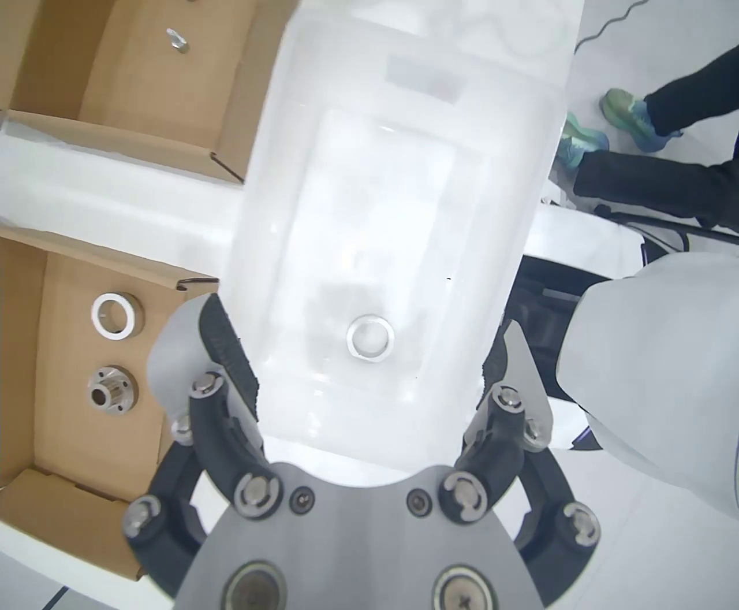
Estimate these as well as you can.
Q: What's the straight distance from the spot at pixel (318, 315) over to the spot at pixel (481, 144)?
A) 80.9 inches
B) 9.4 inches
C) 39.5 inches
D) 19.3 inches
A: B
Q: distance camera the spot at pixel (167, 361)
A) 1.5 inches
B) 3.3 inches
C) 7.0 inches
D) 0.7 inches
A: B
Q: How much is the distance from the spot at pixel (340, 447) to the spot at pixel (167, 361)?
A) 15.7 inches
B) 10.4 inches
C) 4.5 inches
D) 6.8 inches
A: B
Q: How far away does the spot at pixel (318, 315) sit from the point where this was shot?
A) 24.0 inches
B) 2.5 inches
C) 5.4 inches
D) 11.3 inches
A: D
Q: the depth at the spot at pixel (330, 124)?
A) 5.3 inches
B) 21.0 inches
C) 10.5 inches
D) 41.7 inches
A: C
